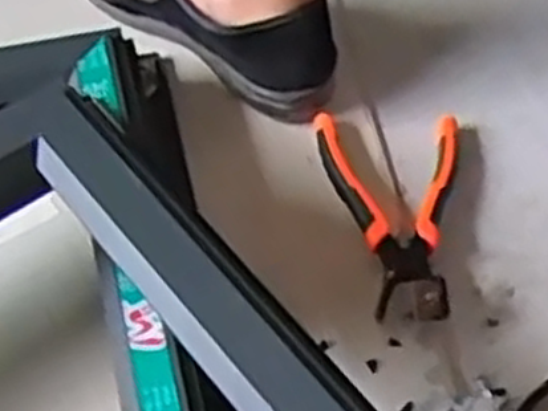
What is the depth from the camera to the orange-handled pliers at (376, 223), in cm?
66.3
